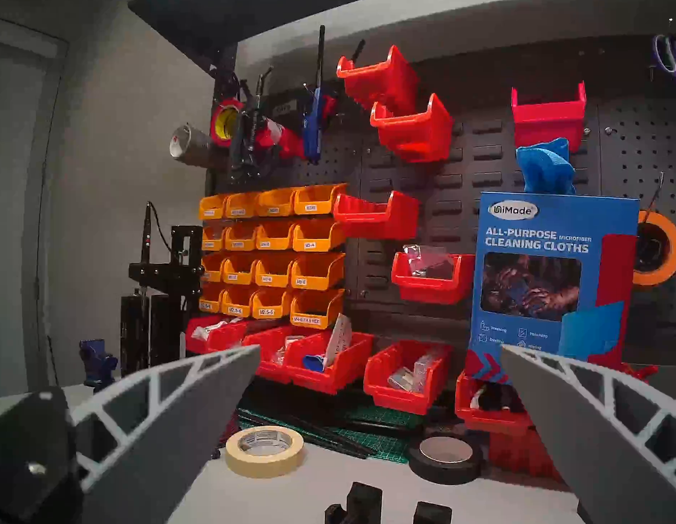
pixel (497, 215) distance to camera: 39.8 cm
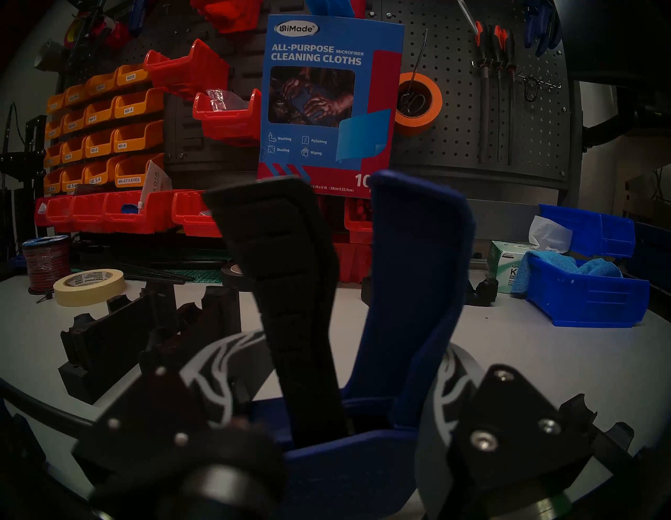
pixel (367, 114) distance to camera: 31.9 cm
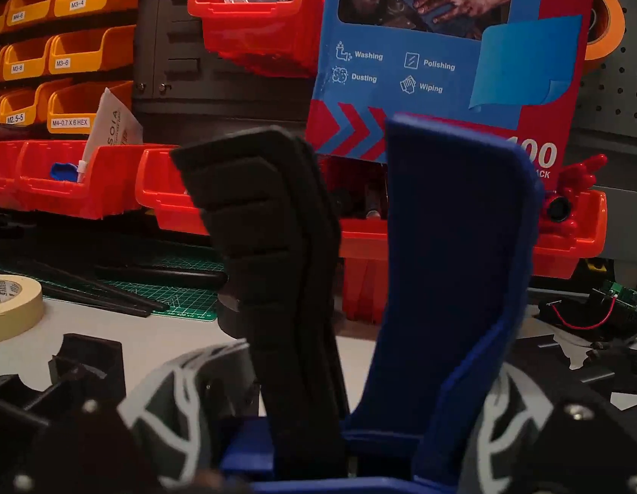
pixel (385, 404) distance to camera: 8.0 cm
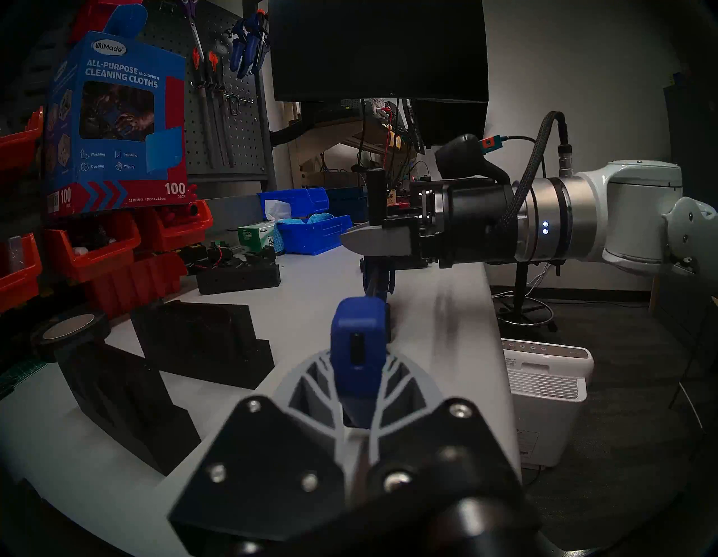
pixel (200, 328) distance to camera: 20.0 cm
